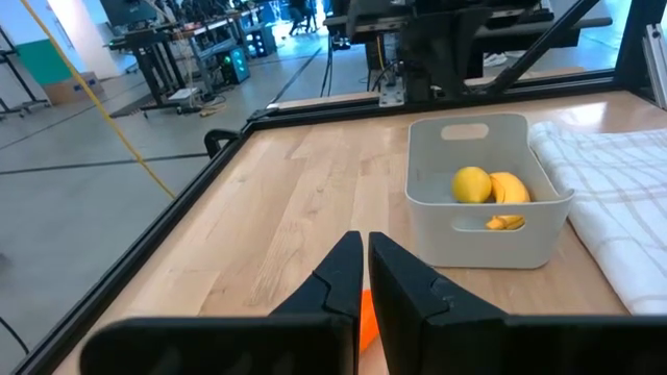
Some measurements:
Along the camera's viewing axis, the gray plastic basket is 0.299 meters out.
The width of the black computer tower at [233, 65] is 0.362 meters.
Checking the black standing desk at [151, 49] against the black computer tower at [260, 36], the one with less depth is the black standing desk.
